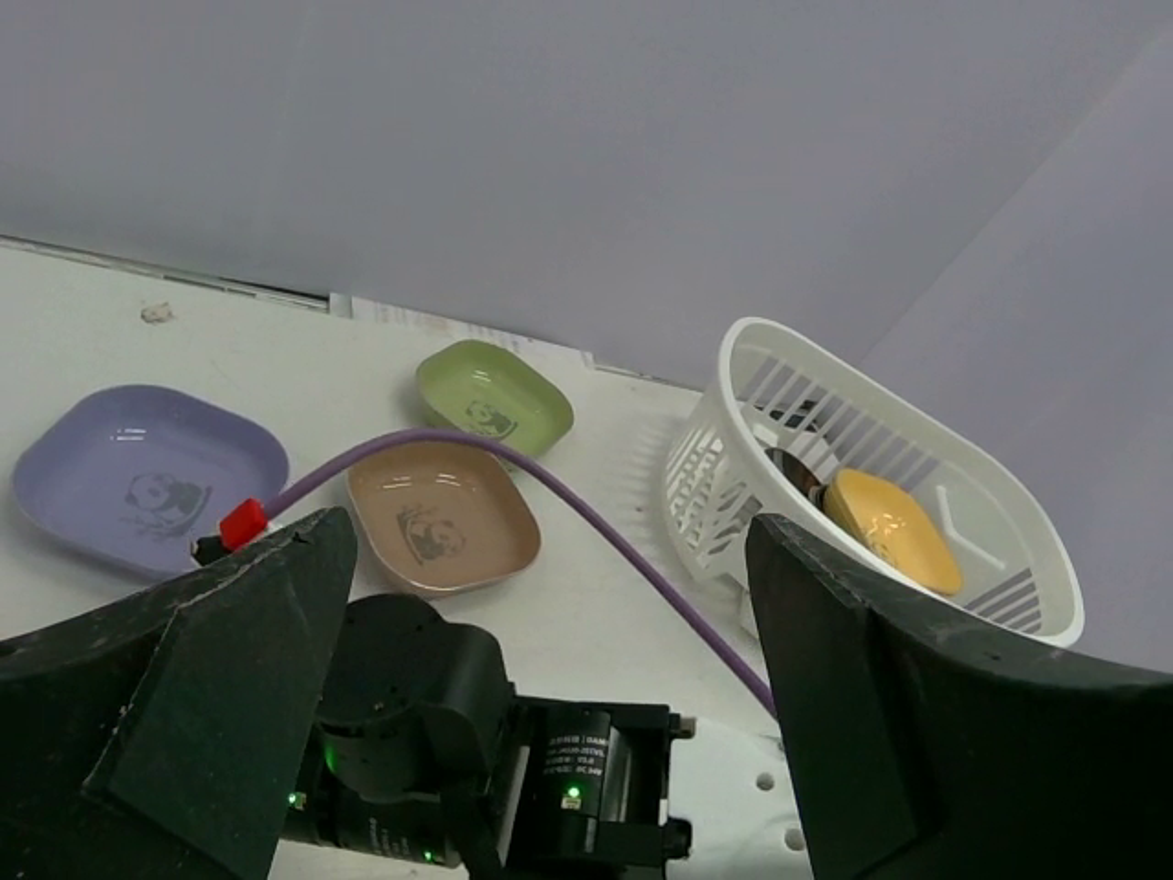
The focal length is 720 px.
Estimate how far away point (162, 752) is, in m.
0.083
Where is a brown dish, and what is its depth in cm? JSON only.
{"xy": [440, 517], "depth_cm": 59.1}
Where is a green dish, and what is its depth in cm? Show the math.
Location: (492, 395)
Edge pixels: (416, 369), (572, 419)
Size in the image = √((572 − 416)² + (419 − 369)²) = 164 px
Physical size ≈ 16.1 cm
Depth = focal length × physical size / size in the image = 720 × 16.1 / 164 = 70.7 cm
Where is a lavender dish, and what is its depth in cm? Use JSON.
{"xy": [147, 477], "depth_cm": 49.6}
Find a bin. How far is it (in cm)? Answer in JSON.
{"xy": [734, 459], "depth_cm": 59.7}
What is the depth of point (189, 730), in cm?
8.9
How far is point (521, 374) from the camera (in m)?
0.744
